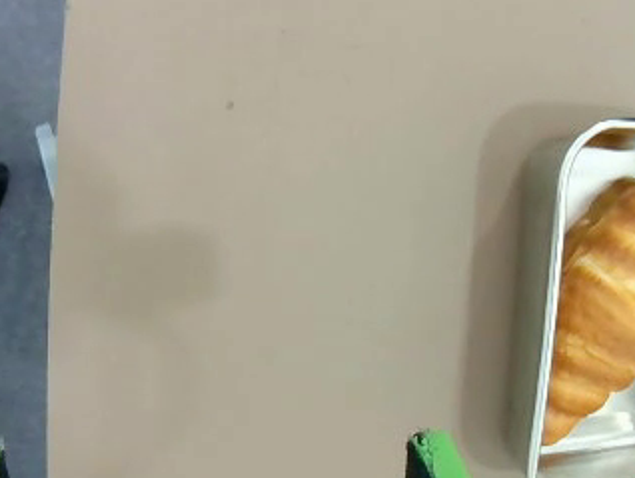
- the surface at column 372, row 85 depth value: 327 mm
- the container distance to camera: 318 mm
